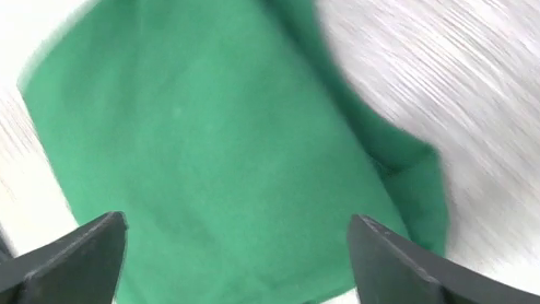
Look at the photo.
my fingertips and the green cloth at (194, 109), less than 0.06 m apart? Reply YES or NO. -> NO
